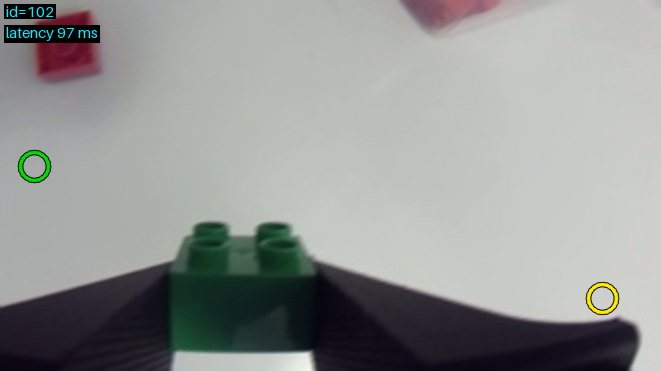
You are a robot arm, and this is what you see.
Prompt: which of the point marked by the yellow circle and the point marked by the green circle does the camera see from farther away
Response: the point marked by the yellow circle

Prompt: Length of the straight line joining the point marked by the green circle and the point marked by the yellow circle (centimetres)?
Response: 43.4 centimeters

